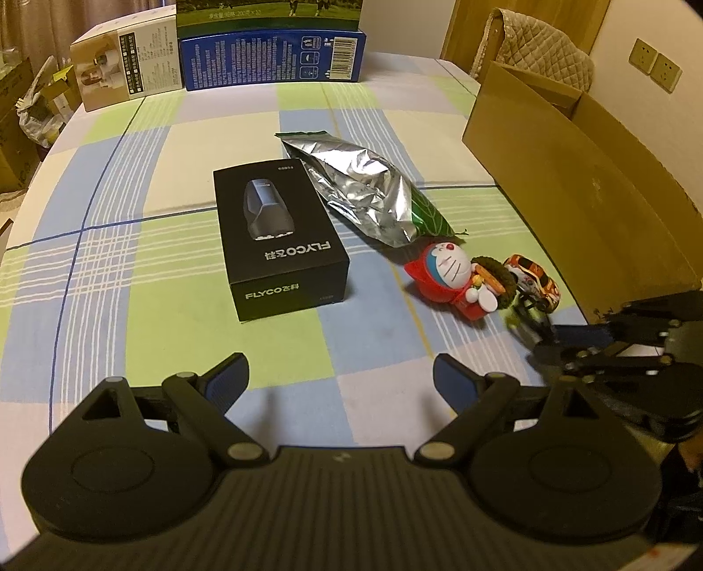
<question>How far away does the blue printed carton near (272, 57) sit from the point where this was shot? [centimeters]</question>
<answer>40.0 cm</answer>
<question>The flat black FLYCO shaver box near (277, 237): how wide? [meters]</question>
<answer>0.077 m</answer>
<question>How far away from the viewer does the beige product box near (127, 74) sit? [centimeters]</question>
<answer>34.8 cm</answer>
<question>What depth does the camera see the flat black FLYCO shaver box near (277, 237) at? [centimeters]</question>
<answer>21.5 cm</answer>
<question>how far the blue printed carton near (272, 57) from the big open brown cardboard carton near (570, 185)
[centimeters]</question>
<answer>42.9 cm</answer>
